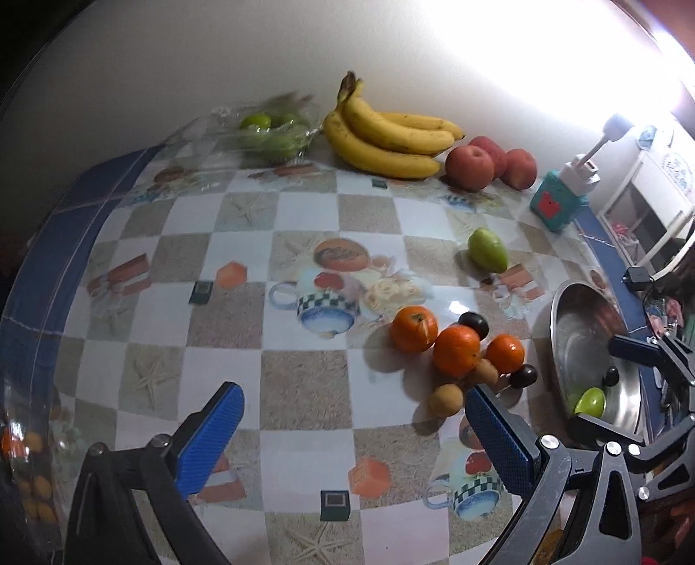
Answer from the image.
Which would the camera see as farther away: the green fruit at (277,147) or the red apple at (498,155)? The red apple, by depth.
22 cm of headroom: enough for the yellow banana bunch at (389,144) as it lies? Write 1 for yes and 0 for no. 1
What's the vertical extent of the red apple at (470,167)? It stands 5.7 cm high.
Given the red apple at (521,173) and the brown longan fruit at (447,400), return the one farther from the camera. I'd go with the red apple.
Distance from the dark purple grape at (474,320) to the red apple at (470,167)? Best guess: 23.9 cm.
